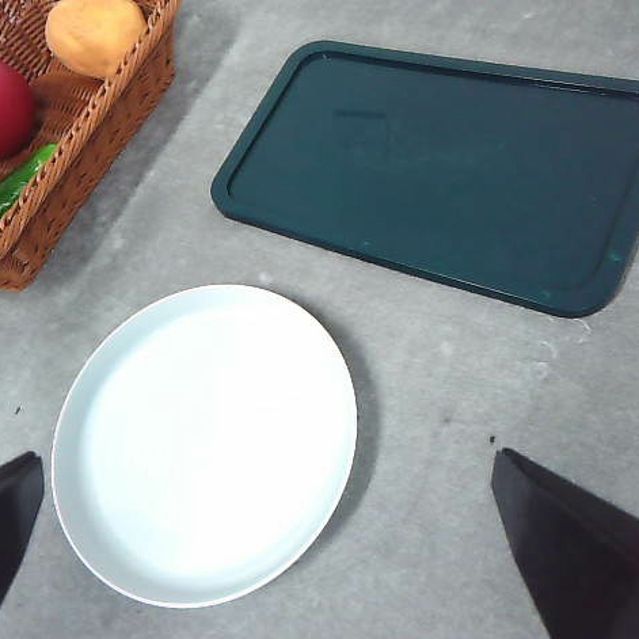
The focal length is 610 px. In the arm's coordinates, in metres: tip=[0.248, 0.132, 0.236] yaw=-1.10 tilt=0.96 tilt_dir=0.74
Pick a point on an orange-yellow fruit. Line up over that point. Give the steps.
Orange-yellow fruit: at (95, 33)
Going straight down, the gripper lands at: (417, 602)
Offset right in the image ≈ -0.182 m
Offset up in the image ≈ 0.388 m
Image right, in the arm's axes = (cos(yaw), sin(yaw)) = (cos(-1.10), sin(-1.10)) = (0.454, -0.891)
Image up, in the arm's axes = (-sin(yaw), cos(yaw)) = (0.891, 0.454)
Move = offset right * image right + offset up * image up = -0.182 * (0.454, -0.891) + 0.388 * (0.891, 0.454) = (0.263, 0.338) m
Goal = tip + move = (0.248, 0.132) + (0.263, 0.338) = (0.511, 0.470) m
Distance to move = sqrt(0.263^2 + 0.338^2) = 0.428 m
Already lined up (within 0.02 m)? 0.428 >= 0.02, so no
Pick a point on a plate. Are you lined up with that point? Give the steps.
Plate: at (205, 440)
Going straight down, the gripper lands at: (417, 602)
Offset right in the image ≈ -0.110 m
Offset up in the image ≈ 0.088 m
Image right, in the arm's axes = (cos(yaw), sin(yaw)) = (cos(-1.10), sin(-1.10)) = (0.454, -0.891)
Image up, in the arm's axes = (-sin(yaw), cos(yaw)) = (0.891, 0.454)
Move = offset right * image right + offset up * image up = -0.110 * (0.454, -0.891) + 0.088 * (0.891, 0.454) = (0.028, 0.138) m
Goal = tip + move = (0.248, 0.132) + (0.028, 0.138) = (0.276, 0.270) m
Distance to move = sqrt(0.028^2 + 0.138^2) = 0.141 m
Lined up (within 0.02 m)? 0.141 >= 0.02, so no
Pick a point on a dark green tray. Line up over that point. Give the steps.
Dark green tray: at (447, 168)
Going straight down, the gripper lands at: (417, 602)
Offset right in the image ≈ 0.049 m
Offset up in the image ≈ 0.249 m
Image right, in the arm's axes = (cos(yaw), sin(yaw)) = (cos(-1.10), sin(-1.10)) = (0.454, -0.891)
Image up, in the arm's axes = (-sin(yaw), cos(yaw)) = (0.891, 0.454)
Move = offset right * image right + offset up * image up = 0.049 * (0.454, -0.891) + 0.249 * (0.891, 0.454) = (0.244, 0.069) m
Goal = tip + move = (0.248, 0.132) + (0.244, 0.069) = (0.492, 0.201) m
Distance to move = sqrt(0.244^2 + 0.069^2) = 0.254 m
Already lined up (within 0.02 m)? 0.254 >= 0.02, so no
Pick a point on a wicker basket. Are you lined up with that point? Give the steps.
Wicker basket: at (110, 121)
Going straight down, the gripper lands at: (417, 602)
Offset right in the image ≈ -0.181 m
Offset up in the image ≈ 0.328 m
Image right, in the arm's axes = (cos(yaw), sin(yaw)) = (cos(-1.10), sin(-1.10)) = (0.454, -0.891)
Image up, in the arm's axes = (-sin(yaw), cos(yaw)) = (0.891, 0.454)
Move = offset right * image right + offset up * image up = -0.181 * (0.454, -0.891) + 0.328 * (0.891, 0.454) = (0.210, 0.310) m
Goal = tip + move = (0.248, 0.132) + (0.210, 0.310) = (0.458, 0.442) m
Distance to move = sqrt(0.210^2 + 0.310^2) = 0.374 m
Lined up (within 0.02 m)? 0.374 >= 0.02, so no
